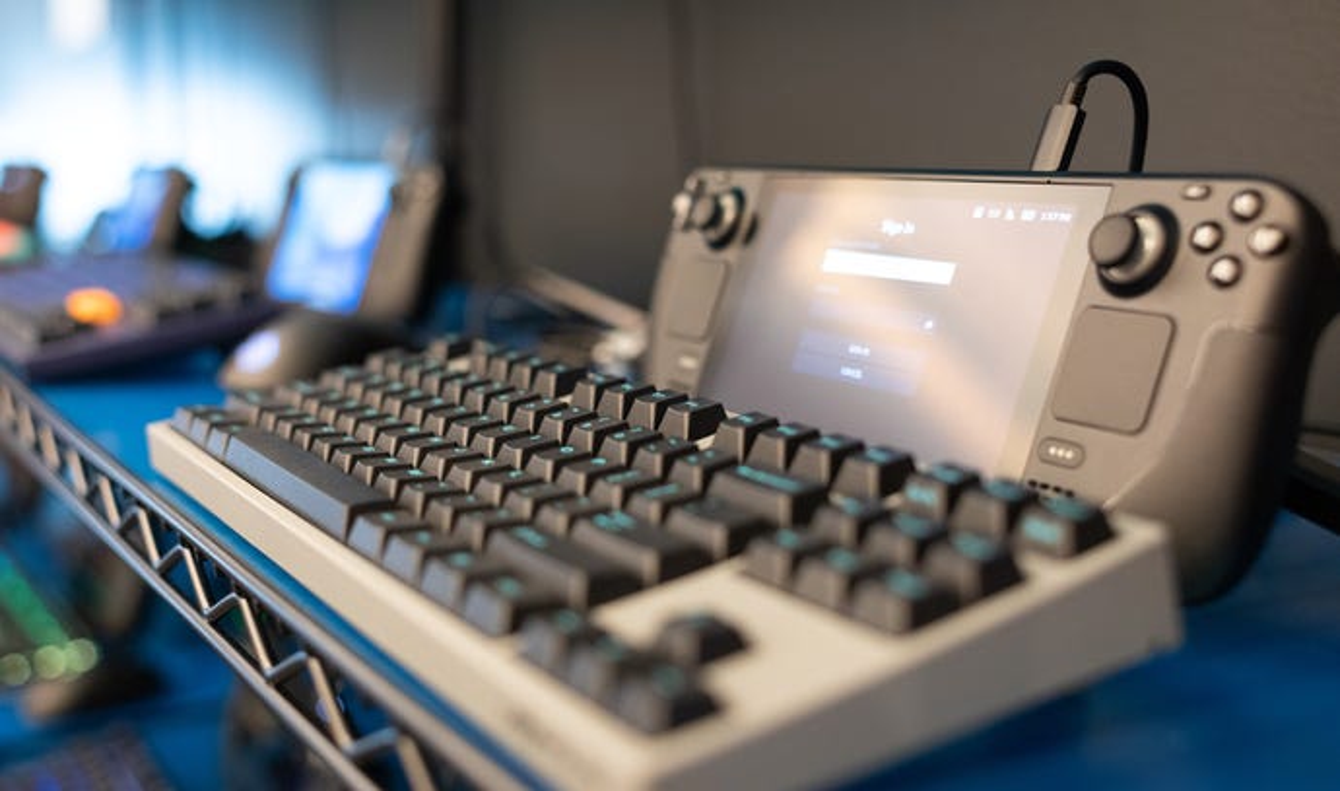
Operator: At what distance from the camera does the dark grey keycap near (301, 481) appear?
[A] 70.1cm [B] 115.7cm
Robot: A
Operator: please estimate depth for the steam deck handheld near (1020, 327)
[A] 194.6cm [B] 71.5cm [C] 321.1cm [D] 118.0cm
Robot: B
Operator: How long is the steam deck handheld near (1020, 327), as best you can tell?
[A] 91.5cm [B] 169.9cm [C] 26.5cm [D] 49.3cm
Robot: C
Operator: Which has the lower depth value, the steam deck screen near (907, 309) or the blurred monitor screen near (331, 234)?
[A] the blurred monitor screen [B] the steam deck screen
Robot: B
